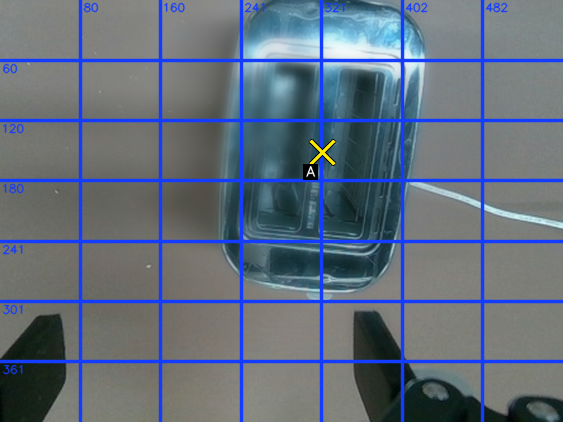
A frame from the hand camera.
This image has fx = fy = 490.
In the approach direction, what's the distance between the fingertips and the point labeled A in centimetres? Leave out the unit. 24.0
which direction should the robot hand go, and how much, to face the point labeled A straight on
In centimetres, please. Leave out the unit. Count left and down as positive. (-7.9, -2.4)
